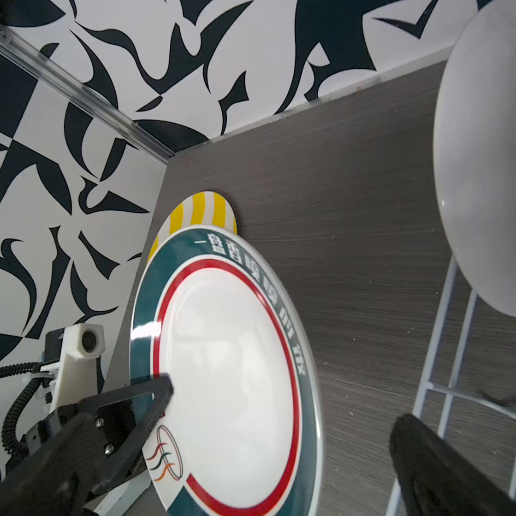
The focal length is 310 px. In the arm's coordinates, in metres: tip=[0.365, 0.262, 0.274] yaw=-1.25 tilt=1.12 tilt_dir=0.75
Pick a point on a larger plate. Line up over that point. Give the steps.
Larger plate: pixel (233, 450)
Going straight down, the gripper lands at: (454, 434)
Error right in the picture ~ -0.106 m
Error up in the picture ~ -0.010 m
Picture right, in the arm's axes = (cos(yaw), sin(yaw)) = (cos(-1.25), sin(-1.25)) = (0.315, -0.949)
Picture up, in the arm's axes = (-sin(yaw), cos(yaw)) = (0.949, 0.315)
Move = error right * picture right + error up * picture up = -0.106 * (0.315, -0.949) + (-0.010) * (0.949, 0.315) = (-0.043, 0.097) m
Target = tip + move = (0.365, 0.262) + (-0.043, 0.097) = (0.322, 0.359) m
Distance to move = sqrt((-0.043)**2 + 0.097**2) = 0.106 m
Already lined up (within 0.02 m)? 0.106 >= 0.02, so no
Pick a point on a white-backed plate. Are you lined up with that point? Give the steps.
White-backed plate: pixel (501, 114)
Going straight down, the gripper lands at: (454, 434)
Error right in the picture ~ 0.093 m
Error up in the picture ~ 0.144 m
Picture right, in the arm's axes = (cos(yaw), sin(yaw)) = (cos(-1.25), sin(-1.25)) = (0.315, -0.949)
Picture up, in the arm's axes = (-sin(yaw), cos(yaw)) = (0.949, 0.315)
Move = error right * picture right + error up * picture up = 0.093 * (0.315, -0.949) + 0.144 * (0.949, 0.315) = (0.166, -0.043) m
Target = tip + move = (0.365, 0.262) + (0.166, -0.043) = (0.531, 0.219) m
Distance to move = sqrt(0.166**2 + (-0.043)**2) = 0.171 m
Lined up (within 0.02 m)? 0.171 >= 0.02, so no
